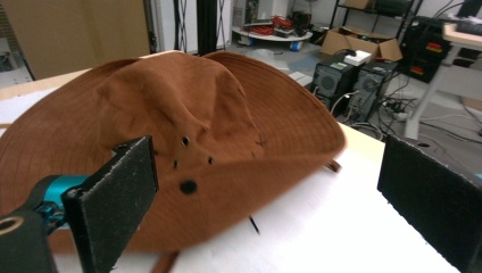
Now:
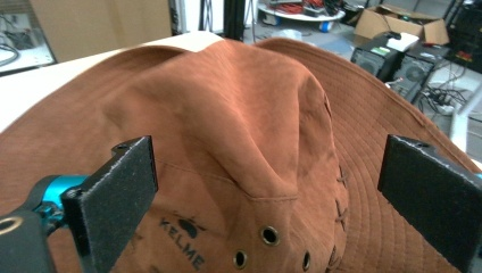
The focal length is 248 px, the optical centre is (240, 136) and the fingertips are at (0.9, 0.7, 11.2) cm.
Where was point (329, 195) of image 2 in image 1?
[247, 149]
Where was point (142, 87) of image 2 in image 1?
[121, 75]
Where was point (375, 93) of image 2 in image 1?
[291, 89]
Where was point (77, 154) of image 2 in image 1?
[75, 132]
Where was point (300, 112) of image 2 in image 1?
[219, 91]
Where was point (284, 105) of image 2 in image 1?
[205, 85]
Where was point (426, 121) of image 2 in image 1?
[319, 104]
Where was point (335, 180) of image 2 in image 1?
[254, 142]
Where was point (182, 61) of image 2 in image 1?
[143, 61]
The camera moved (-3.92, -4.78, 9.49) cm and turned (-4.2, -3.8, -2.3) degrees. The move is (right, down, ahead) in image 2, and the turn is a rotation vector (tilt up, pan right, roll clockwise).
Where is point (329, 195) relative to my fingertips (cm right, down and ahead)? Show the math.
In image 1: (247, 149)
Lens distortion: small
Corrected for the turn = (247, 149) rotated by (4.2, 3.8, 2.3) degrees = (263, 131)
Shift in x = 263 - 329 = -66 px
Pixels from centre = 263 - 240 = 23 px
Depth = (focal length * move right - pixels from centre * move ahead) / shift = (248 * (-3.92) - 23 * 9.49) / (-66) = (-972.16 - 218.27) / (-66) = -1190.43 / (-66) = 18.0 cm
Right of the camera = (x - centre x) * depth / focal length = (329 - 240) * 18.0 / 248 = 6.5 cm
Down from the camera = (y - centre y) * depth / focal length = (195 - 136) * 18.0 / 248 = 4.3 cm
Offset = (right, down, depth) - fingertips = (6.5, 4.3, 18.0) - (0.9, 0.7, 11.2) = (5.6, 3.6, 6.8) cm
Between the fingers? no
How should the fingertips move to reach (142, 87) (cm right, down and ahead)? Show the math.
In image 1: (121, 75)
Lens distortion: small
Corrected for the turn = (121, 75) rotated by (4.2, 3.8, 2.3) degrees = (141, 53)
Shift in y = 53 - 87 = -34 px
Pixels from centre = 53 - 136 = -83 px
Depth = (focal length * move down - pixels from centre * move ahead) / shift = (248 * (-4.78) - (-83) * 9.49) / (-34) = (-1185.44 - (-787.67)) / (-34) = -397.77 / (-34) = 11.7 cm
Right of the camera = (x - centre x) * depth / focal length = (142 - 240) * 11.7 / 248 = -4.6 cm
Down from the camera = (y - centre y) * depth / focal length = (87 - 136) * 11.7 / 248 = -2.3 cm
Offset = (right, down, depth) - fingertips = (-4.6, -2.3, 11.7) - (0.9, 0.7, 11.2) = (-5.5, -3.0, 0.5) cm
Between the fingers? no
